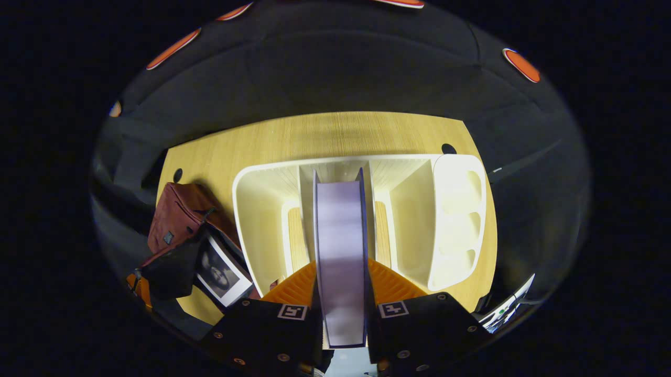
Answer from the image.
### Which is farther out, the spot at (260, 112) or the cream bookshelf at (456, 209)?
the spot at (260, 112)

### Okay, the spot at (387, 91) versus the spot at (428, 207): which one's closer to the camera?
the spot at (428, 207)

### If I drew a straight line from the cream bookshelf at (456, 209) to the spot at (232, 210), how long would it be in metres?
about 0.449 m

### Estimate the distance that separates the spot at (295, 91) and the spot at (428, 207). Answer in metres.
about 0.335 m

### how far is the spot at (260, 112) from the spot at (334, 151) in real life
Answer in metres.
about 0.226 m

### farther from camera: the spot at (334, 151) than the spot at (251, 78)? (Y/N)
Y

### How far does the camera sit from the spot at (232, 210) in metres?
about 0.351 m

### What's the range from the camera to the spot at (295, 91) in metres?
about 0.274 m

